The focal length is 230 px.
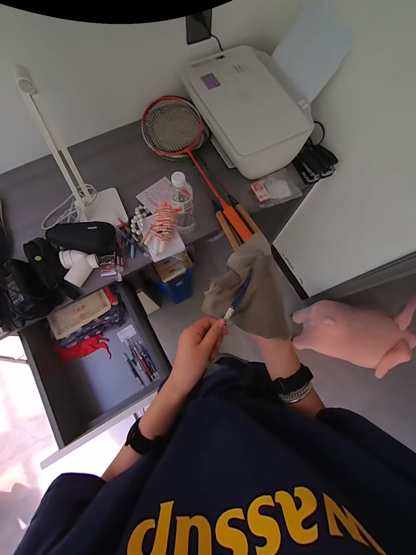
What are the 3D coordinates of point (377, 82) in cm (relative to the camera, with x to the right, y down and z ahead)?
(45.6, -52.4, 62.4)

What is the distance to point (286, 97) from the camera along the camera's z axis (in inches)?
28.29

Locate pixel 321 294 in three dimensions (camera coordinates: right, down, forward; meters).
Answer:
(0.647, 0.097, 1.319)

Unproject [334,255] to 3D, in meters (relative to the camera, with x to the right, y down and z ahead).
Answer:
(0.588, -0.101, 1.077)

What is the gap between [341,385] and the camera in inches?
54.91

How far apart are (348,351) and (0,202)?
1.593m

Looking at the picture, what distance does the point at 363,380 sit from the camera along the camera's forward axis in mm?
1336

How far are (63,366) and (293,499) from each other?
2.677 ft

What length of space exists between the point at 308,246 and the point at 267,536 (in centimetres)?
119.3

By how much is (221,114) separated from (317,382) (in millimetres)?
1526

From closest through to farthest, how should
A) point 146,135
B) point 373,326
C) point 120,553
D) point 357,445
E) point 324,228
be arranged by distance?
1. point 120,553
2. point 357,445
3. point 146,135
4. point 324,228
5. point 373,326

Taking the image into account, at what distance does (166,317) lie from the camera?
1463 mm

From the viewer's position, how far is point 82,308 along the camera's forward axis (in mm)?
828

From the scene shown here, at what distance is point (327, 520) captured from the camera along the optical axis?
17.9 centimetres

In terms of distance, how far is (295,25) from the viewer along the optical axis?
70.3 cm

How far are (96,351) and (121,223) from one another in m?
0.470

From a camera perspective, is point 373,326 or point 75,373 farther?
point 373,326

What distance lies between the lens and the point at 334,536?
0.556 feet

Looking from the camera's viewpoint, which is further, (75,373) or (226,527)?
(75,373)

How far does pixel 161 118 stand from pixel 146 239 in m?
0.456

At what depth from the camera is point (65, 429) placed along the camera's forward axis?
0.655 meters

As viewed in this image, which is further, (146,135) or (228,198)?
(146,135)

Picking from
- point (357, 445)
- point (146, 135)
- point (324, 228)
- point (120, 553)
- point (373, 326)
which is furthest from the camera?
point (373, 326)
